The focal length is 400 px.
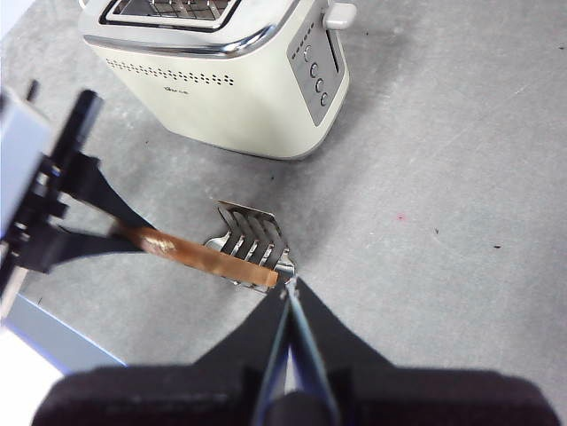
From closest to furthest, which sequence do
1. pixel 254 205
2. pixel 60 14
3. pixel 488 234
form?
pixel 488 234
pixel 254 205
pixel 60 14

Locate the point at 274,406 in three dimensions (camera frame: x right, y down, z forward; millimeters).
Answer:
(-3, 34, 71)

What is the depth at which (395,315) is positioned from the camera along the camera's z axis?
36.2 centimetres

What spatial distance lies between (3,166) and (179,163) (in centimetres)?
31.1

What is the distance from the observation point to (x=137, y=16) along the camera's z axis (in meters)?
0.378

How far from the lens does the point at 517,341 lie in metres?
0.326

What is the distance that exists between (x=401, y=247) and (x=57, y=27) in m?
0.795

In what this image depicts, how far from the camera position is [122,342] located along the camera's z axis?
43.5cm

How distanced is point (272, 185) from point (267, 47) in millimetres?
174

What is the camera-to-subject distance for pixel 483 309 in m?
0.344

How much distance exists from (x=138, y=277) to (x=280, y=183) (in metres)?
0.198

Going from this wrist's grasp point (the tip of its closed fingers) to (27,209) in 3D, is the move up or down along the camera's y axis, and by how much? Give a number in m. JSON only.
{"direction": "up", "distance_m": 0.031}

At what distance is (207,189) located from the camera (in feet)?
1.618

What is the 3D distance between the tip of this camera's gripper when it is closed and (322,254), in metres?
0.289

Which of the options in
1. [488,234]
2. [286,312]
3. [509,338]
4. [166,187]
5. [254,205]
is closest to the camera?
[286,312]

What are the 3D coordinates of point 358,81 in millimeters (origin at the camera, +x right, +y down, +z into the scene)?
(84, -162, 496)

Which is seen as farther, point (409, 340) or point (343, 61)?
point (343, 61)

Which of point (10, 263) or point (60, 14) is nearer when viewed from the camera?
point (10, 263)

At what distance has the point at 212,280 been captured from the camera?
436 mm

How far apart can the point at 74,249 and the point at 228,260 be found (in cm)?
10.7

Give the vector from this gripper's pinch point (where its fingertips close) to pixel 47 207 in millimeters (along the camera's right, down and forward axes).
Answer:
(-163, -33, 145)

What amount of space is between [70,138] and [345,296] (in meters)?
0.266

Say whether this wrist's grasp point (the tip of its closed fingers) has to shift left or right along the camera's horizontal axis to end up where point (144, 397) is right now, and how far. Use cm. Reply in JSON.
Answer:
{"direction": "left", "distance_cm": 2.0}

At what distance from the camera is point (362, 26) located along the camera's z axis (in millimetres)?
535

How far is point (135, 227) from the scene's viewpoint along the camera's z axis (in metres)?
0.313

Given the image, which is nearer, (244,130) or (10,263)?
(10,263)

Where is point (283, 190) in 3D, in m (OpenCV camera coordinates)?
(-0.008, -0.025, 0.459)
